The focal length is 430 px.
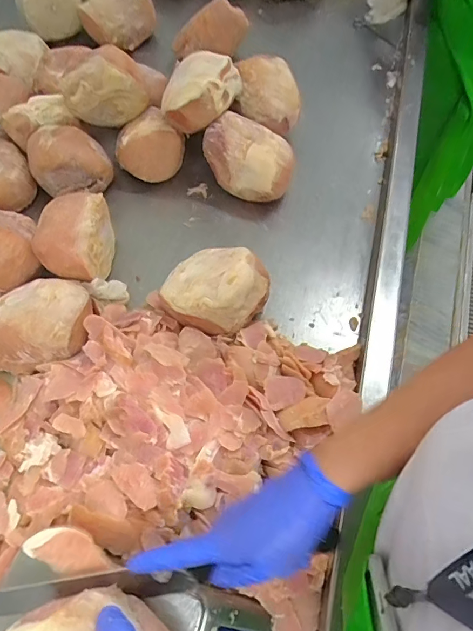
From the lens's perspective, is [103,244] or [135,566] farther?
[103,244]

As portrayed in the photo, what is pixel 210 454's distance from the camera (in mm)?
502

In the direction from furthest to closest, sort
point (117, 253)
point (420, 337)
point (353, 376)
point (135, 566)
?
point (420, 337) > point (117, 253) > point (353, 376) > point (135, 566)

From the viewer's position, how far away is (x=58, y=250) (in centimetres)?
59.9

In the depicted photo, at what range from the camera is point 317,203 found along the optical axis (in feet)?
2.44

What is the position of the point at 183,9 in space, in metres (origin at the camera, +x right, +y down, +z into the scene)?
(-0.141, -0.817, 1.143)

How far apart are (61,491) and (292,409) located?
285mm

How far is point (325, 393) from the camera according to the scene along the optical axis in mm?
535

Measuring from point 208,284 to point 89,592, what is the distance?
35.1 cm

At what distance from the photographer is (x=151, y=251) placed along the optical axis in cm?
71.7

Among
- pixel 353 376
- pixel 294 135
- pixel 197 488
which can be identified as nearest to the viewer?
pixel 197 488

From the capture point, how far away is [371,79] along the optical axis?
883 mm

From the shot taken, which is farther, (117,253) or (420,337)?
(420,337)

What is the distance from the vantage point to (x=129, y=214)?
2.454 feet

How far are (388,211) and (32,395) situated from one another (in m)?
0.57

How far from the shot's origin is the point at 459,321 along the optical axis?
157.7cm

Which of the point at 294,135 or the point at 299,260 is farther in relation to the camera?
the point at 294,135

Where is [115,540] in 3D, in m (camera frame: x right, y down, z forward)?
(-0.132, 0.245, 0.467)

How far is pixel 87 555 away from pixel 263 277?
0.38m

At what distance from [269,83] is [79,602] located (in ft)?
2.46

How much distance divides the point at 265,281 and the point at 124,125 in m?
0.41

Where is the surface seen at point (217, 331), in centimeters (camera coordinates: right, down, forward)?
(-2.6, 2.2, 57.5)

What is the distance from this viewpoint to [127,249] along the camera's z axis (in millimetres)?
721
